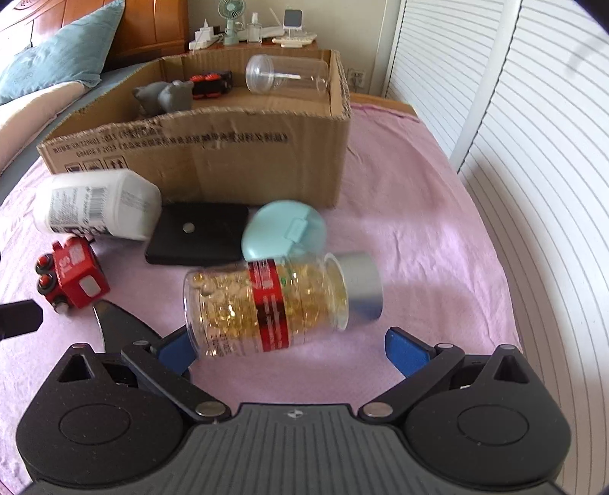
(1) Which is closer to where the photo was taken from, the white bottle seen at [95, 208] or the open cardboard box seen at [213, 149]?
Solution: white bottle
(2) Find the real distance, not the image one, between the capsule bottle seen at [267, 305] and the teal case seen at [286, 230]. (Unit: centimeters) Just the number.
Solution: 6.4
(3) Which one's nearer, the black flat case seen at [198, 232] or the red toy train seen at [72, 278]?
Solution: red toy train
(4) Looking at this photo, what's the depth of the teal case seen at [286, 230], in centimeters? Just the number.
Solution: 16.8
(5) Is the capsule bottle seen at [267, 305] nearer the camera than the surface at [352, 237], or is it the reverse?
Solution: capsule bottle seen at [267, 305]
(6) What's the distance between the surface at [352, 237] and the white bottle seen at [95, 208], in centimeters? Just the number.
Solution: 16.7
